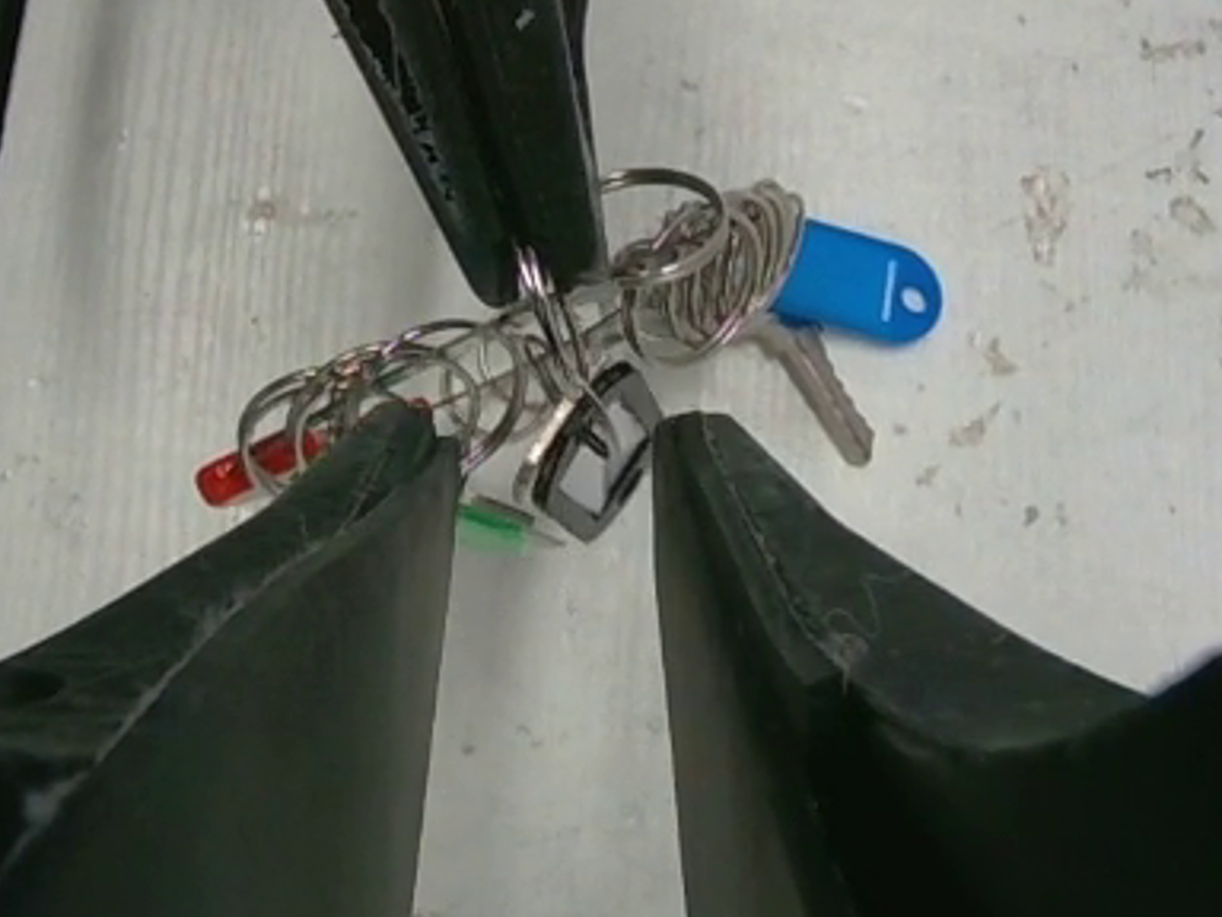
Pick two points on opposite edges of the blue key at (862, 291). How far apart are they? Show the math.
Real size ~ 2.1 cm
Edges: (849, 337), (878, 239)
Apparent size = sqrt((878 - 849)**2 + (337 - 239)**2) = 102 px
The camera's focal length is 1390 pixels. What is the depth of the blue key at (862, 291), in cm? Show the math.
Depth = focal length * real size / apparent size = 1390 * 2.1 / 102 = 28.6 cm
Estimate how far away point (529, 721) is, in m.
0.27
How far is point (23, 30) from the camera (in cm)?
30.1
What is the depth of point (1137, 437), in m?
0.29
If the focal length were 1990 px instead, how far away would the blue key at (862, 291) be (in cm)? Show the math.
Depth = focal length * real size / apparent size = 1990 * 2.1 / 102 = 41.0 cm
